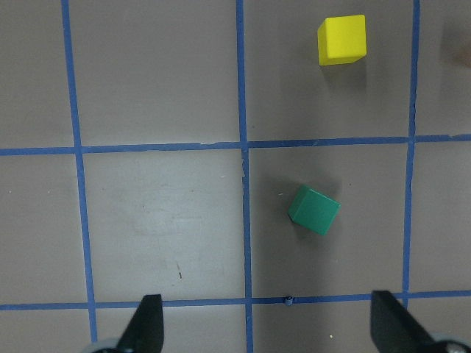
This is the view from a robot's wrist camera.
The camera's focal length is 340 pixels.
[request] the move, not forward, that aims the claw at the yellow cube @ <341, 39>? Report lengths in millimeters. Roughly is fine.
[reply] Right 116 millimeters / up 199 millimeters.
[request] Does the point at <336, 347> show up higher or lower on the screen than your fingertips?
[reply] Lower.
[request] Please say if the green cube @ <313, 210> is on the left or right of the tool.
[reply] Right.
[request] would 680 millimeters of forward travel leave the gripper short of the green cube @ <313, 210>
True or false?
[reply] False.
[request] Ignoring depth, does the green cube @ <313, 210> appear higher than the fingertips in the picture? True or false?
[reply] True.
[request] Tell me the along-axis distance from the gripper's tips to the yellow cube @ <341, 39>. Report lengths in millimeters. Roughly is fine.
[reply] 292 millimeters.
